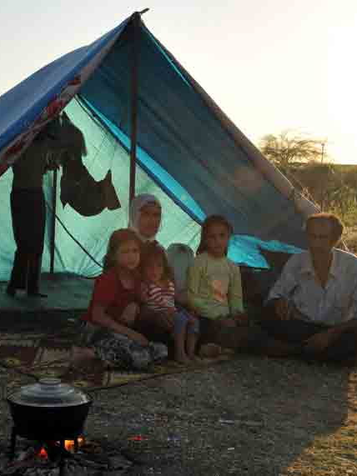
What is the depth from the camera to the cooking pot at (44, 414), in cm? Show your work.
Opposite edges: (7, 403), (91, 403)
Physical span across the view ≈ 28.2 cm
Span in the image = 91 − 7 = 84 px
Focal length ≈ 760 px
Distance from the camera = focal length × physical span / span in the image = 760 × 28.2 / 84 = 255.1 cm
